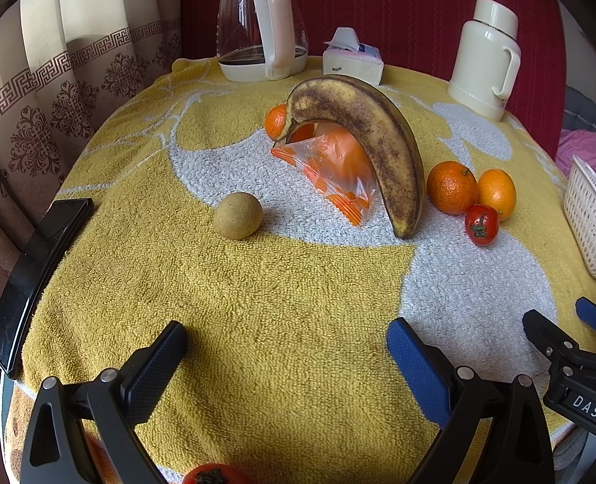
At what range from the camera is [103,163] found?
196 millimetres

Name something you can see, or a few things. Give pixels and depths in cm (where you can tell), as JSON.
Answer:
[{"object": "black phone", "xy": [37, 276]}, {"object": "orange plastic packet", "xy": [337, 168], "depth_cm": 14.4}, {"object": "cream thermos", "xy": [484, 60]}, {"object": "brown-spotted banana", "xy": [374, 136], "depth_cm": 11.4}, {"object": "mandarin", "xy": [452, 187], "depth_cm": 13.9}, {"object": "red tomato", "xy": [482, 225], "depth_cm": 12.8}]

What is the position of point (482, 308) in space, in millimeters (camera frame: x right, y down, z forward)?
(111, 38, 114)

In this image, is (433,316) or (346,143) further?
(346,143)

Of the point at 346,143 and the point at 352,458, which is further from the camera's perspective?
the point at 346,143

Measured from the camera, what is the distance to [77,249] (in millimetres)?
130

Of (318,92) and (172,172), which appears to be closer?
(318,92)

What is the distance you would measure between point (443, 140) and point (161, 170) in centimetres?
28.5

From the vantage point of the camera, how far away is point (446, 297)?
0.12 meters

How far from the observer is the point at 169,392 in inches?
3.38

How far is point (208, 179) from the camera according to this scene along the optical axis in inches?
6.81

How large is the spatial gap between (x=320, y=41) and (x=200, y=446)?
3.374 ft

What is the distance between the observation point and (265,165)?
0.601 feet

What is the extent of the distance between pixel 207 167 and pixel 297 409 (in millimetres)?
178

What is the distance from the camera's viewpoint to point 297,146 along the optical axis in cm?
15.1

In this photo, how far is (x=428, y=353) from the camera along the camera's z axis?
0.08 m

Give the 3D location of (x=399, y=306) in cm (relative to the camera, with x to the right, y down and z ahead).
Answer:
(5.3, 3.3, 11.8)

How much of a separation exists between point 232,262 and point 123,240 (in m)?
0.09
